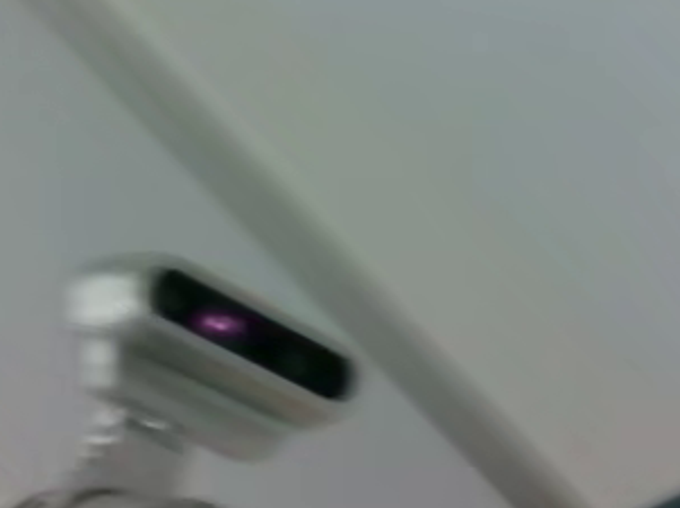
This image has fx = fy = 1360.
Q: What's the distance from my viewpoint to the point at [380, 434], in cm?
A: Roughly 133.0 cm.
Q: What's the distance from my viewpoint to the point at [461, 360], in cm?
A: Roughly 117.3 cm.
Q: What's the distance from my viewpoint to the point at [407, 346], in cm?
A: Roughly 124.8 cm.
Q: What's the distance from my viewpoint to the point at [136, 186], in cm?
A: Roughly 128.7 cm.
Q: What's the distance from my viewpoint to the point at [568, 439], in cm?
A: Roughly 111.3 cm.
